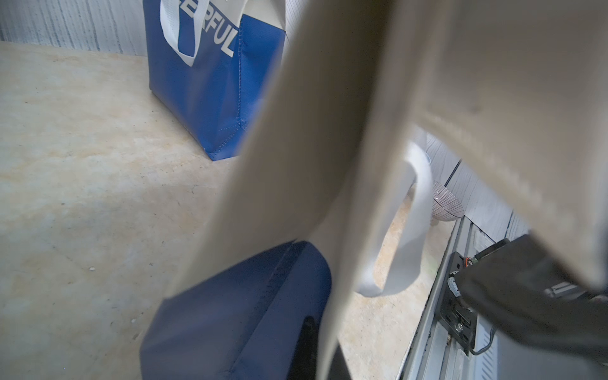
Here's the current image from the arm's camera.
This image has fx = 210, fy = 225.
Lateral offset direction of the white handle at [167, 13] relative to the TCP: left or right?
Confirmed: left.
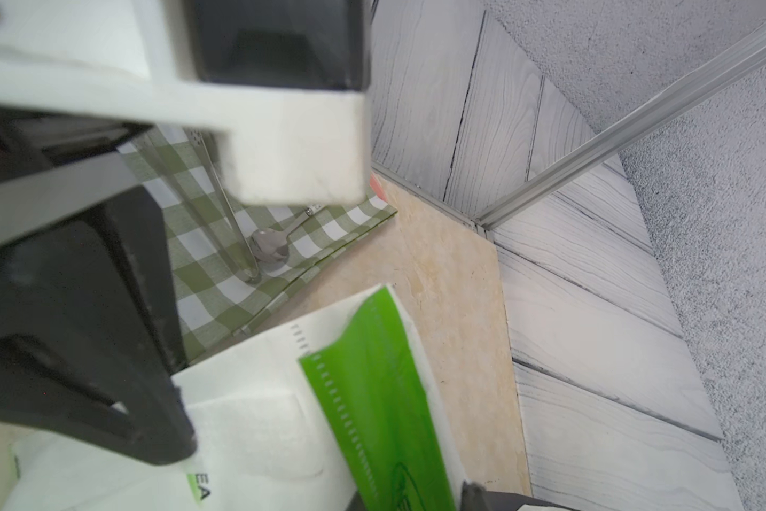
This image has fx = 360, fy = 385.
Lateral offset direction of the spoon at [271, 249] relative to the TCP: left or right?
Confirmed: left.
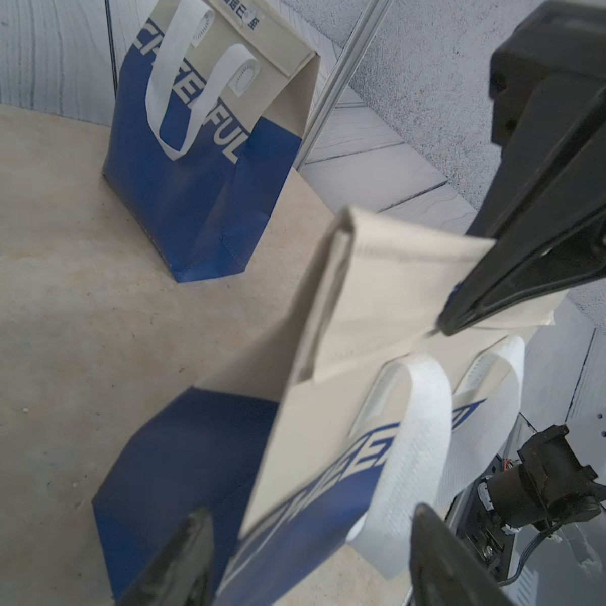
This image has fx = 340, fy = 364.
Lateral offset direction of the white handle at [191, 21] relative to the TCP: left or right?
Confirmed: left.
